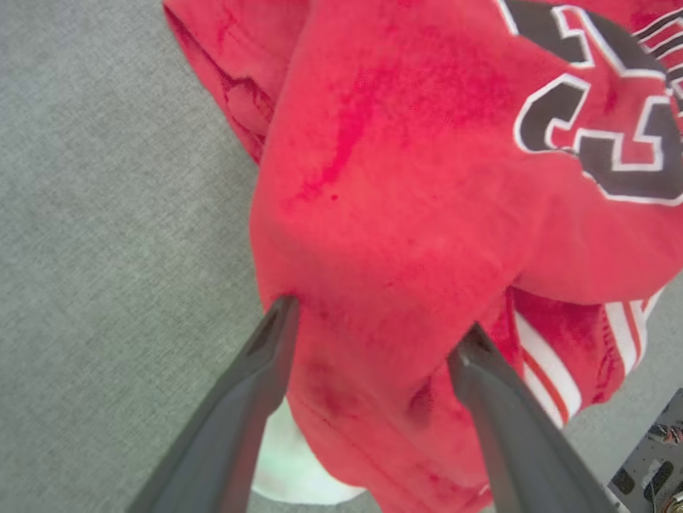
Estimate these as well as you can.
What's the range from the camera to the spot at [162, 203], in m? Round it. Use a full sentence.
The distance between the lens and the spot at [162, 203] is 0.14 meters.
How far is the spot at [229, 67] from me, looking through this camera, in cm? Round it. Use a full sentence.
Relative to the camera, the spot at [229, 67] sits at a depth of 14 centimeters.
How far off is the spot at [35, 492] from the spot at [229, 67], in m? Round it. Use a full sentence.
The straight-line distance between the spot at [229, 67] and the spot at [35, 492] is 0.17 meters.
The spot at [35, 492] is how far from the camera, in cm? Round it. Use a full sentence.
Relative to the camera, the spot at [35, 492] sits at a depth of 13 centimeters.
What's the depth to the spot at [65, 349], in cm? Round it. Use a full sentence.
From the lens, the spot at [65, 349] is about 13 centimeters away.
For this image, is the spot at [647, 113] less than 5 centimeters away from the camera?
no
